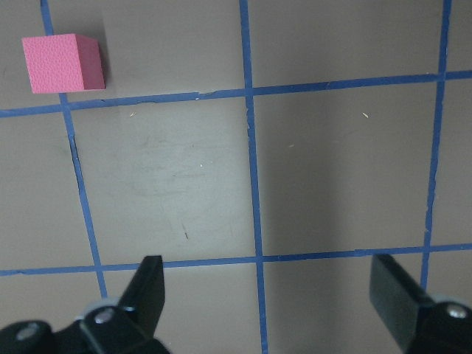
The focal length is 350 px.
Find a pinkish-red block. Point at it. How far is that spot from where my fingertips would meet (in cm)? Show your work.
Where the fingertips would meet: at (267, 259), depth ≈ 15.9 cm
Pinkish-red block: at (63, 62), depth ≈ 36.8 cm
Ahead = object depth - fingertip depth = 36.8 - 15.9 = 20.9 cm
Right of the fingertips ≈ -20.3 cm
Down from the fingertips ≈ -16.0 cm
Straight-line distance = √(ahead² + right² + down²) = √(20.9² + (-20.3)² + (-16.0)²) = 33.2 cm
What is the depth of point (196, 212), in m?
0.477
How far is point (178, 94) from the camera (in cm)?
43.2
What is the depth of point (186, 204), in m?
0.474
